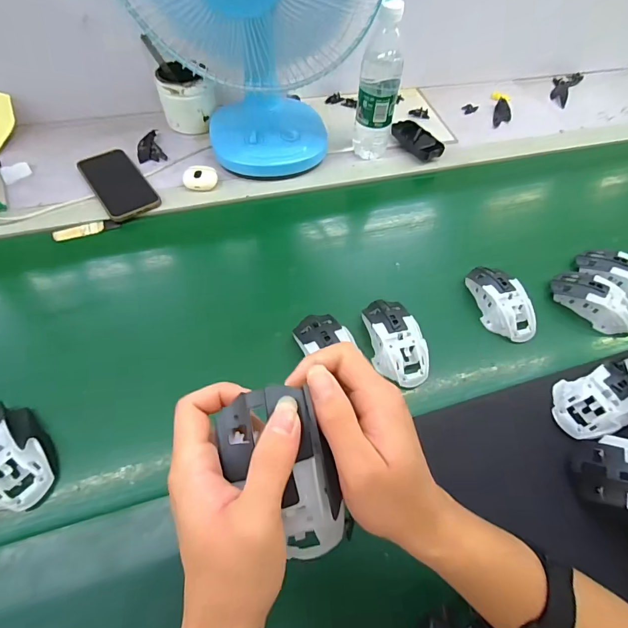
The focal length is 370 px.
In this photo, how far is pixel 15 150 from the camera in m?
0.642

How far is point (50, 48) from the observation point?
0.594 meters

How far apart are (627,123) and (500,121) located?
0.890 ft

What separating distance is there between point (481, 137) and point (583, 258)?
0.342 meters

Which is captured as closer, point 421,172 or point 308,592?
point 308,592

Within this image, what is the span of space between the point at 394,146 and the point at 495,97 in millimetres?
311

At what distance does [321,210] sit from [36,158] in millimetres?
516

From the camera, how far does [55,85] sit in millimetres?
629

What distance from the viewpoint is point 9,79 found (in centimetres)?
59.6

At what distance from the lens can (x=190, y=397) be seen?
8.95 inches

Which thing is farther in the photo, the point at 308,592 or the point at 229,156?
the point at 229,156

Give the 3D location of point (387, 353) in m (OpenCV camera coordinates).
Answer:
(0.085, 0.045, 0.431)

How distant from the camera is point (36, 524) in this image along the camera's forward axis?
0.361 meters

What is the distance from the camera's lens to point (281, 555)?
197 millimetres

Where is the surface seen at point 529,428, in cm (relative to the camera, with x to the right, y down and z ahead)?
(24.3, 12.7, 41.7)

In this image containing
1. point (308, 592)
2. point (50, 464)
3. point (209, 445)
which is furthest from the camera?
point (50, 464)

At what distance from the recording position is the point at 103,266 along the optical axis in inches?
35.34

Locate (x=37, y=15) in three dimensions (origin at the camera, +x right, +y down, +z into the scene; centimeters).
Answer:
(-41.6, -45.1, 56.0)

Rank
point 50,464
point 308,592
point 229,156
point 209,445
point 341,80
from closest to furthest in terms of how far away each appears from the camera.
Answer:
1. point 209,445
2. point 308,592
3. point 50,464
4. point 229,156
5. point 341,80

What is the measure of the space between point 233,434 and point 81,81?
28.63 inches

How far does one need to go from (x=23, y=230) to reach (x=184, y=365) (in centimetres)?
58.0

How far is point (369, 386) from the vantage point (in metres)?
0.219

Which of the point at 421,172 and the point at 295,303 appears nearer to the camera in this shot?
the point at 421,172
